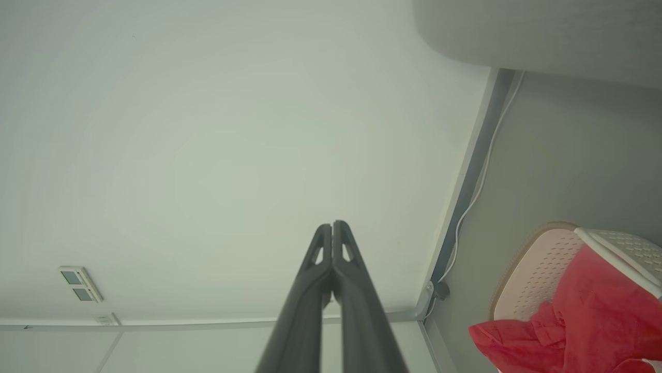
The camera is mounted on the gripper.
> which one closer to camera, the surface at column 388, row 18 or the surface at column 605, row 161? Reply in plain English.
Between the surface at column 605, row 161 and the surface at column 388, row 18, the nearer to the camera turns out to be the surface at column 605, row 161.
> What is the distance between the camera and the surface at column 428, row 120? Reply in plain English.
From where the picture was taken, the surface at column 428, row 120 is about 689 mm away.
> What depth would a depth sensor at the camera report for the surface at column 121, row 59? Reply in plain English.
In camera coordinates, the surface at column 121, row 59 has a depth of 551 mm.
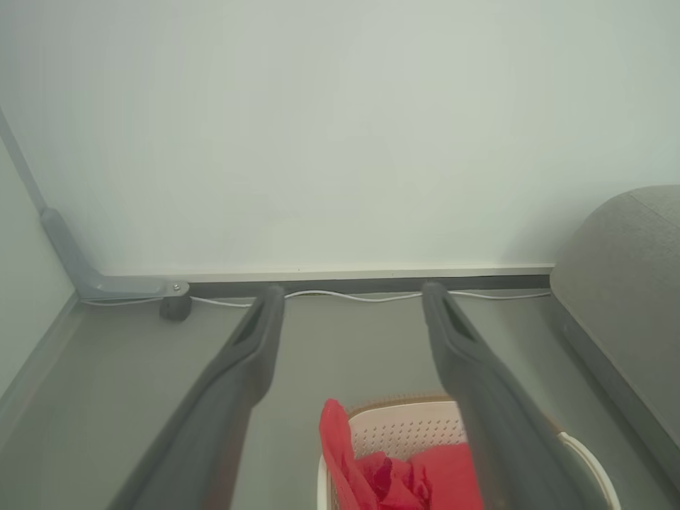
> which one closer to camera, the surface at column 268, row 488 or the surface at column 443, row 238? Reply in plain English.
Between the surface at column 443, row 238 and the surface at column 268, row 488, the nearer to the camera turns out to be the surface at column 268, row 488.
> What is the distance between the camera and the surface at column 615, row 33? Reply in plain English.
From where the picture was taken, the surface at column 615, row 33 is about 522 mm away.
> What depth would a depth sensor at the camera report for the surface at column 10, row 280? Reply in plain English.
In camera coordinates, the surface at column 10, row 280 has a depth of 539 mm.
